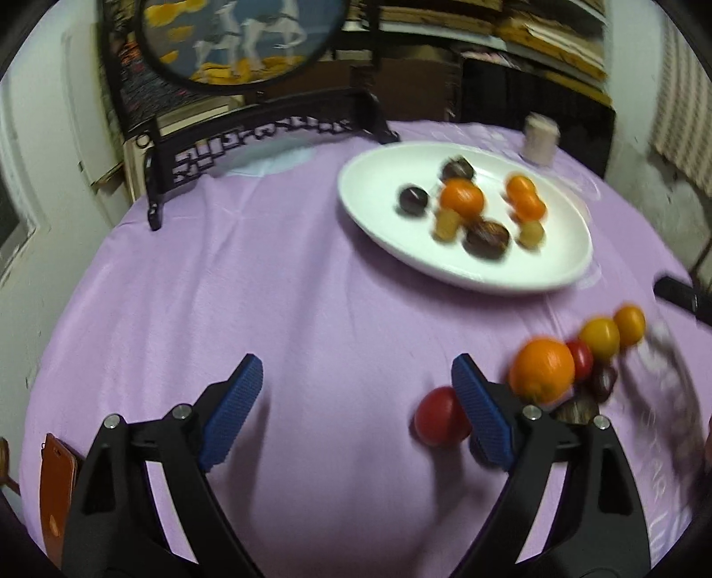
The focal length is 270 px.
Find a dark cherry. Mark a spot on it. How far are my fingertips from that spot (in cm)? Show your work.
Where the fingertips would meet: pixel (355, 353), depth ≈ 13.1 cm
Dark cherry: pixel (414, 199), depth ≈ 22.9 cm
Forward = object depth − fingertip depth = 22.9 − 13.1 = 9.8 cm
Right of the fingertips ≈ 5.1 cm
Down from the fingertips ≈ -10.7 cm
Straight-line distance = √(forward² + right² + down²) = √(9.8² + 5.1² + (-10.7)²) = 15.4 cm
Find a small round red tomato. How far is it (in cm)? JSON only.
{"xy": [441, 422], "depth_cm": 10.6}
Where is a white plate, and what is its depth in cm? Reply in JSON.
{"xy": [372, 181], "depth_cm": 27.5}
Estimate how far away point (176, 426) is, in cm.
6.0
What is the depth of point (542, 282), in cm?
14.8
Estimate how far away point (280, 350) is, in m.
0.161
